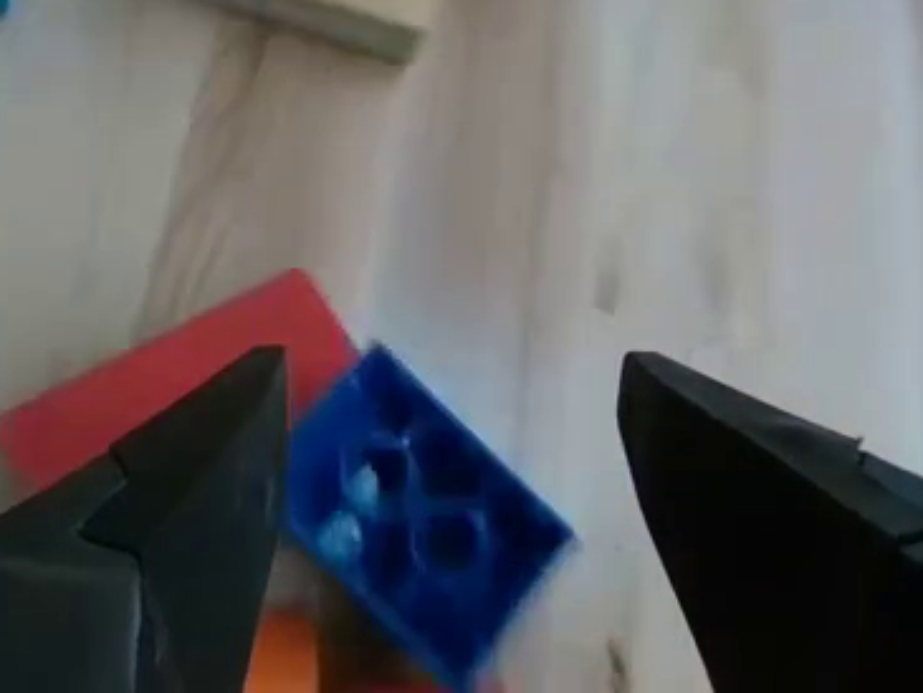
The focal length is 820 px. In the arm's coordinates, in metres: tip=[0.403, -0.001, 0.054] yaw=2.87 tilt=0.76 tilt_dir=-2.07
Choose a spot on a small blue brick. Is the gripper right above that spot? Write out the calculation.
Small blue brick: pixel (423, 512)
Where the gripper would land: (409, 420)
Offset right in the picture ≈ 0.003 m
Offset up in the picture ≈ -0.014 m
Picture right, in the arm's axes = (cos(yaw), sin(yaw)) = (cos(2.87), sin(2.87)) = (-0.963, 0.268)
Picture up, in the arm's axes = (-sin(yaw), cos(yaw)) = (-0.268, -0.963)
Move = offset right * picture right + offset up * picture up = 0.003 * (-0.963, 0.268) + (-0.014) * (-0.268, -0.963) = (0.001, 0.014) m
Target = tip + move = (0.403, -0.001) + (0.001, 0.014) = (0.404, 0.013) m
Length of the move = sqrt(0.001^2 + 0.014^2) = 0.014 m
Lined up (within 0.02 m)? 0.014 < 0.02, so yes
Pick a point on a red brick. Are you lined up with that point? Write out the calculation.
Red brick: pixel (145, 383)
Where the gripper would land: (409, 420)
Offset right in the picture ≈ -0.044 m
Offset up in the picture ≈ 0.005 m
Picture right, in the arm's axes = (cos(yaw), sin(yaw)) = (cos(2.87), sin(2.87)) = (-0.963, 0.268)
Picture up, in the arm's axes = (-sin(yaw), cos(yaw)) = (-0.268, -0.963)
Move = offset right * picture right + offset up * picture up = -0.044 * (-0.963, 0.268) + 0.005 * (-0.268, -0.963) = (0.041, -0.017) m
Target = tip + move = (0.403, -0.001) + (0.041, -0.017) = (0.444, -0.018) m
Length of the move = sqrt(0.041^2 + (-0.017)^2) = 0.044 m
Lined up (within 0.02 m)? 0.044 >= 0.02, so no
